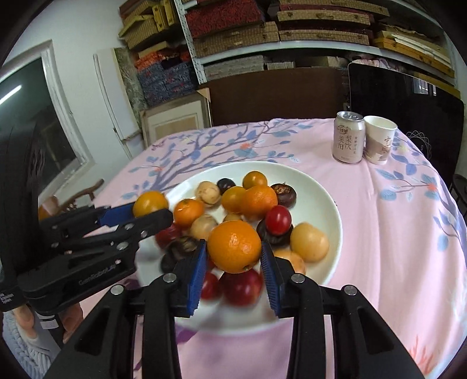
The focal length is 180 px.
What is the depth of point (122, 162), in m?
1.232
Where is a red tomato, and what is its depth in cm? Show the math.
Position in the image: (278, 220)
Opposite edges: (268, 231), (288, 210)
Apparent size = sqrt((288 - 268)**2 + (231 - 210)**2) = 29 px
Physical size ~ 3.0 cm
Distance from the camera = focal length * physical size / apparent size = 180 * 3.0 / 29 = 18.6 cm
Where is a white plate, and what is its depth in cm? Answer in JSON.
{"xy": [315, 207], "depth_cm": 21.7}
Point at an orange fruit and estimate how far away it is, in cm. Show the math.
Position in the image: (234, 244)
Opposite edges: (222, 222), (246, 270)
Apparent size = sqrt((246 - 222)**2 + (270 - 222)**2) = 54 px
Physical size ~ 3.6 cm
Distance from the camera = focal length * physical size / apparent size = 180 * 3.6 / 54 = 12.0 cm
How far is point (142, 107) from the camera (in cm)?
128.6
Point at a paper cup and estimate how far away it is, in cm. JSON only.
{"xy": [380, 129], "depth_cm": 22.4}
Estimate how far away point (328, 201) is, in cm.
20.2
